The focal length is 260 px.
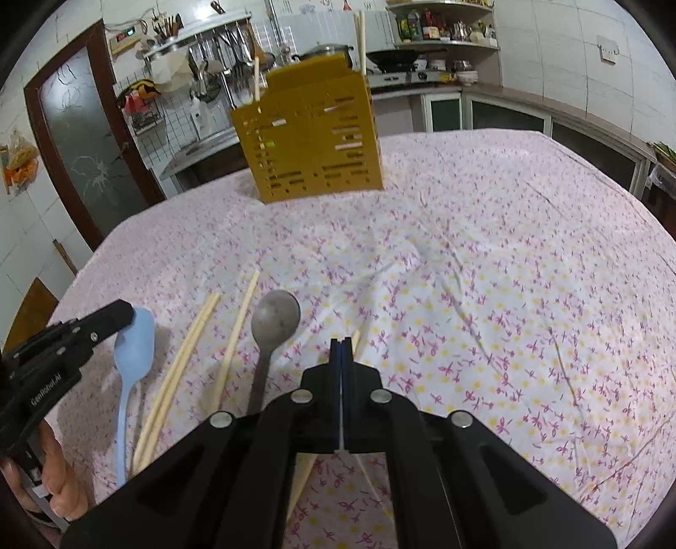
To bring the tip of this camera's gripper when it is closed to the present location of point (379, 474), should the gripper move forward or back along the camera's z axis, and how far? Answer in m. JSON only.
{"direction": "back", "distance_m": 0.036}

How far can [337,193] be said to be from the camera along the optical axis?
0.933 ft

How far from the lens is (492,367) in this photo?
116 mm

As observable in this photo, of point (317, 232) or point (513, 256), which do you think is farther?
point (317, 232)

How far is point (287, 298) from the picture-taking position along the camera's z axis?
171mm

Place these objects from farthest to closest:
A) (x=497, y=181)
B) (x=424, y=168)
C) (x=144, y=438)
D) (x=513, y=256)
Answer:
(x=424, y=168)
(x=497, y=181)
(x=513, y=256)
(x=144, y=438)

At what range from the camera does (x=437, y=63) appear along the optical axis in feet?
4.095

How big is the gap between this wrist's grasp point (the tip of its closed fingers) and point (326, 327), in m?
0.032

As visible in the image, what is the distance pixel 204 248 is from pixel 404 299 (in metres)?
0.221

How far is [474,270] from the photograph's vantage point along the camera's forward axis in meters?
0.164

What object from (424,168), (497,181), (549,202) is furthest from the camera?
(424,168)

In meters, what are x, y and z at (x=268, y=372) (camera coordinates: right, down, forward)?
(-0.042, 0.056, 0.144)

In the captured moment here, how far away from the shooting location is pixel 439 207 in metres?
0.224

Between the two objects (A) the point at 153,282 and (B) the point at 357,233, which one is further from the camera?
(A) the point at 153,282

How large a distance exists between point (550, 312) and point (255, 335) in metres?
0.193

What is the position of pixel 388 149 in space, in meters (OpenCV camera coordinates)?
(0.075, -0.195, 0.358)

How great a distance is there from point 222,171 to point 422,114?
3.189 ft

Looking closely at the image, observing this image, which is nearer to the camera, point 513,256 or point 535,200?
point 513,256

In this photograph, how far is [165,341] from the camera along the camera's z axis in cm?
17.7

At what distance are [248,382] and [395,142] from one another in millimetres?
395

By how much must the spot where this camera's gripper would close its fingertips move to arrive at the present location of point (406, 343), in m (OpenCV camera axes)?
(0.037, 0.001, 0.011)

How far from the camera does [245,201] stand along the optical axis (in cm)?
32.5

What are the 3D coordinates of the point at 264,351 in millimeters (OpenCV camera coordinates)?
(-46, 46, 152)

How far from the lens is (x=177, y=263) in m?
0.256

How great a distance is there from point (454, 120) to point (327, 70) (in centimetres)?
127.2

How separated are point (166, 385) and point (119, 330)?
5.3 centimetres

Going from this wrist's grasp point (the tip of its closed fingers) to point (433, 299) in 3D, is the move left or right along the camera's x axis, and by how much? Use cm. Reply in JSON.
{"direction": "right", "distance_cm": 5.8}
